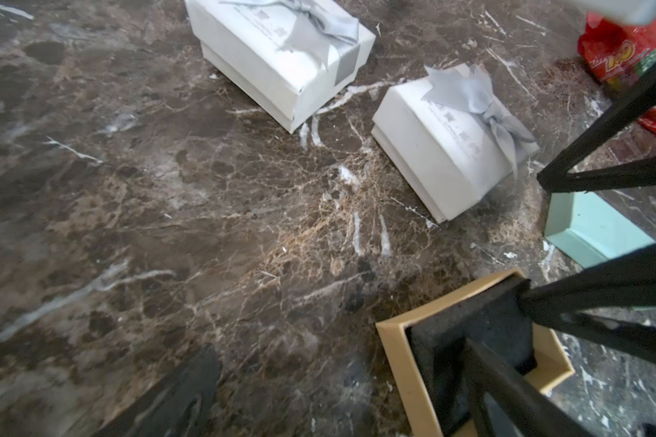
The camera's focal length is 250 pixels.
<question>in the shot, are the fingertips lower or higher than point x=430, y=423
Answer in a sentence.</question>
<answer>In the shot, the fingertips appear higher than point x=430, y=423.</answer>
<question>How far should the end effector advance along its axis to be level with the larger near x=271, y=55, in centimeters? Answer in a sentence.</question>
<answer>The axial distance from the jaws to the larger near x=271, y=55 is 7.8 cm.</answer>
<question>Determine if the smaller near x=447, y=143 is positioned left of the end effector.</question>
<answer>nope</answer>
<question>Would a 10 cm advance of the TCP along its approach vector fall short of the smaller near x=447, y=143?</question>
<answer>nope</answer>
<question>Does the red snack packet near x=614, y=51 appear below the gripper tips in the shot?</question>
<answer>Nope.</answer>
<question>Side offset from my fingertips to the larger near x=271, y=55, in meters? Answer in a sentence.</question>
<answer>I need to move sideways to line up with the larger near x=271, y=55, and the move is 0.033 m to the left.</answer>
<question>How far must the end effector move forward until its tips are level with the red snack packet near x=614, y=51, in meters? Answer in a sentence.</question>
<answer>Ignoring sideways offset, the red snack packet near x=614, y=51 is ahead of the fingertips along the approach axis by 0.268 m.</answer>
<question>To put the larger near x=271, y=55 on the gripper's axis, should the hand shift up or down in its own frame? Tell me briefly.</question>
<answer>It's up.</answer>
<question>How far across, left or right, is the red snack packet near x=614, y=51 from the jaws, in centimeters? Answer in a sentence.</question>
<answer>Relative to the jaws, the side-to-side position of the red snack packet near x=614, y=51 is 31.4 cm to the right.</answer>
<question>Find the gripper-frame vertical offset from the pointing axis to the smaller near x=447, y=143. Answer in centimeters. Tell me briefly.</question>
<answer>It's 6.2 cm up.</answer>
